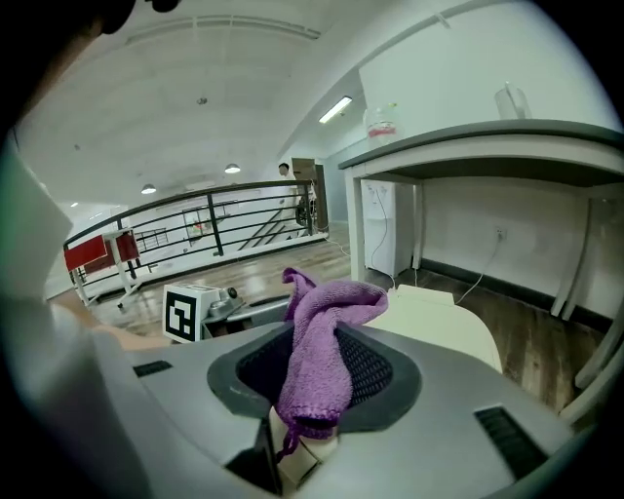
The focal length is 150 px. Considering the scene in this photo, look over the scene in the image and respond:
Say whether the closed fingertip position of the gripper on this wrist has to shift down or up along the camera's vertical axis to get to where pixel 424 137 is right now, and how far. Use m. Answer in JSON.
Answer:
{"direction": "up", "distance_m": 0.361}

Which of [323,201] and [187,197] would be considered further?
[323,201]

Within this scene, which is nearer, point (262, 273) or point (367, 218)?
point (367, 218)

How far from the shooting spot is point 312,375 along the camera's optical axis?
82 millimetres

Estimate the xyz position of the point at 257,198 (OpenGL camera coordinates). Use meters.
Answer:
(-0.848, 0.798, -2.045)

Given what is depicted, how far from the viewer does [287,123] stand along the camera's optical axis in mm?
2470

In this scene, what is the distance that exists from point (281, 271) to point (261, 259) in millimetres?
560

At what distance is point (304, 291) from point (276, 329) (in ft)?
0.122

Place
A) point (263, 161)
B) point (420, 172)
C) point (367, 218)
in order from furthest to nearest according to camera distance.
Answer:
point (263, 161)
point (367, 218)
point (420, 172)

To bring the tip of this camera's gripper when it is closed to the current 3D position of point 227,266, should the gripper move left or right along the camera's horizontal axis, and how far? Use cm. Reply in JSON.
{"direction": "left", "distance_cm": 114.5}

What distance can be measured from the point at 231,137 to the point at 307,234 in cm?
352.7

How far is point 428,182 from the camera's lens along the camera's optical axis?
87.4 cm

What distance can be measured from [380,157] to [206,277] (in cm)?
194.9

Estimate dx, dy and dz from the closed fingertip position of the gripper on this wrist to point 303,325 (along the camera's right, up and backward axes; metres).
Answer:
(-0.001, 0.000, 0.007)

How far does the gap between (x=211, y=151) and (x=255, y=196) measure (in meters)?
2.994

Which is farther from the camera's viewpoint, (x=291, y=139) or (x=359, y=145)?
(x=359, y=145)

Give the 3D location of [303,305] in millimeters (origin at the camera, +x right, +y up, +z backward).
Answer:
(-8, -40, -107)

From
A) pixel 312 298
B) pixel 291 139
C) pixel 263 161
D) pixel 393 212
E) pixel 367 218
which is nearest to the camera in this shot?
pixel 312 298

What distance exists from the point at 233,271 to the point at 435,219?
6.677ft

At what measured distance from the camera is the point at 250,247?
7.231 feet

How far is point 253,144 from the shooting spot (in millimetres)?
3510

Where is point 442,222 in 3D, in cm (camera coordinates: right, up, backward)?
(93.5, 21.5, -87.7)

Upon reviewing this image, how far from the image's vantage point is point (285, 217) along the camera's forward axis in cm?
235.4

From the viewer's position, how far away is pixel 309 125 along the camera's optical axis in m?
2.233

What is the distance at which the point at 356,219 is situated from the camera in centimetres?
65.4

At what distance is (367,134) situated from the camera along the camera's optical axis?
3.050 feet

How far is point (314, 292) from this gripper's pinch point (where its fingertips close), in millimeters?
23
